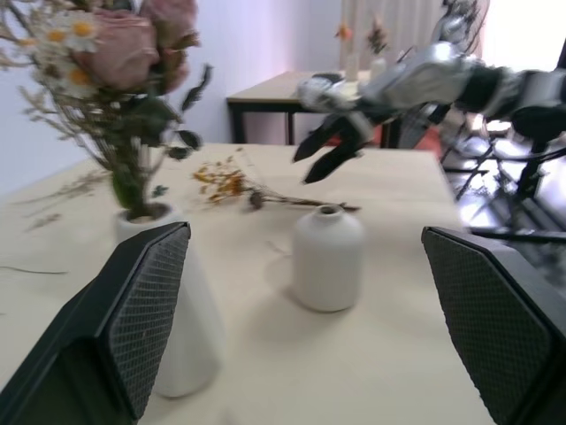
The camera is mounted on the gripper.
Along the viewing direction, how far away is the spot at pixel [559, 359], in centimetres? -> 5.6 cm.
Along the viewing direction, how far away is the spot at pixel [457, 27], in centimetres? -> 131.8 cm.
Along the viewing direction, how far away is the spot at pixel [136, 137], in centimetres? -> 22.5 cm.
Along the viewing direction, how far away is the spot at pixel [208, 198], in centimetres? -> 61.3 cm.
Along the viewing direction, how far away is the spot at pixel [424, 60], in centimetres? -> 42.5 cm.
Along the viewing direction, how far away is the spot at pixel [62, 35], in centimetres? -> 17.9 cm.
